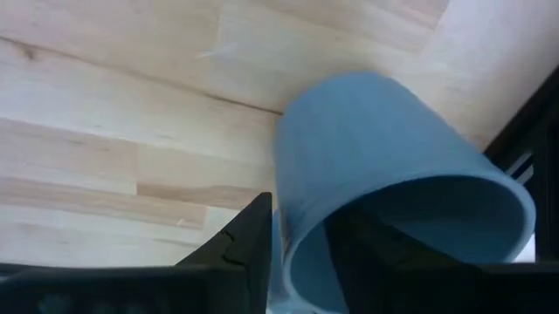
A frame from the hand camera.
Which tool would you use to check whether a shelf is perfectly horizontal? A spirit level
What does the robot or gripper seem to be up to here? It seems to be gripping or handling a cup by its rim.
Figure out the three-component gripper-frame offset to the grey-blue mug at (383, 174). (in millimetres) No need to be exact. right by 22, up by 20, back by 17
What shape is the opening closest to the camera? It is round, though it looks oval from this angle.
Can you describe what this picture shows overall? A blue-grey cup-like object is tilted over a pale wooden surface made of joined strips. Dark gripper fingers reach in from the bottom edge, right by the rim. The view is close up and a little blurry, with another dark object at the right side.
